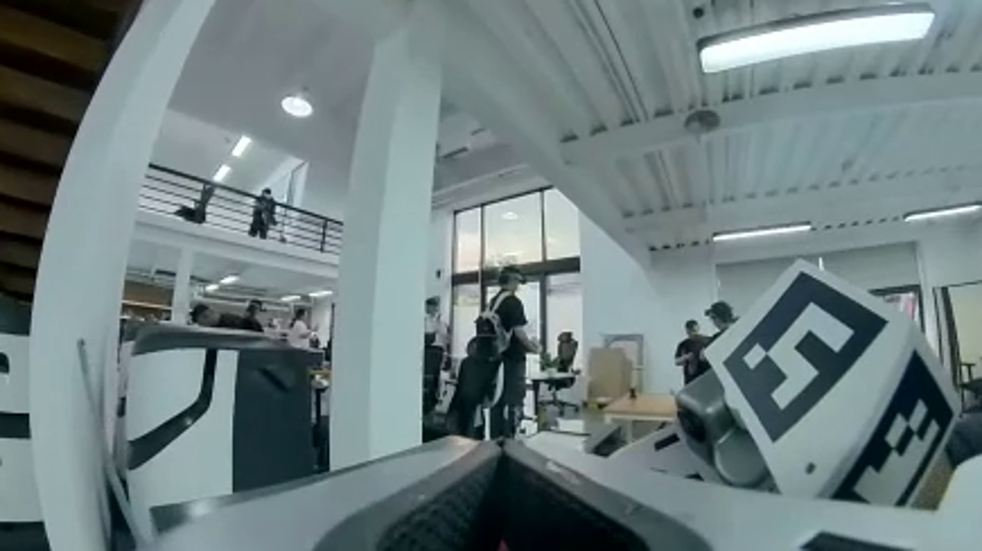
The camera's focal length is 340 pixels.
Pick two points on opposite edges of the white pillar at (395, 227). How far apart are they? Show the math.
Physical size ~ 29.2 cm
Endpoints: (347, 225), (430, 229)
Size in pixels = sqrt((430 - 347)**2 + (229 - 225)**2) = 83 px
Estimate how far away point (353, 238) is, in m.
1.12
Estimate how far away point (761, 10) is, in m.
1.18
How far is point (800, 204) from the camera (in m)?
3.17
